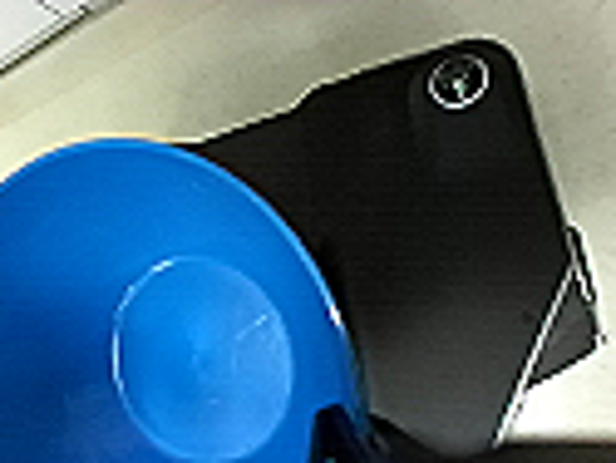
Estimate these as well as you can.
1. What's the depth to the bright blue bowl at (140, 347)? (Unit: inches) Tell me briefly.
The depth is 8 inches.
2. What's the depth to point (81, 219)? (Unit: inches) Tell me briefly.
The depth is 7 inches.
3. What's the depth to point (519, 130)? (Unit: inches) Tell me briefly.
The depth is 16 inches.
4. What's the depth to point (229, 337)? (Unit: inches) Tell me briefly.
The depth is 7 inches.
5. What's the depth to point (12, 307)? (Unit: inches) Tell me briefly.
The depth is 7 inches.
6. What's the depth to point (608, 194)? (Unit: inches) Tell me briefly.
The depth is 25 inches.
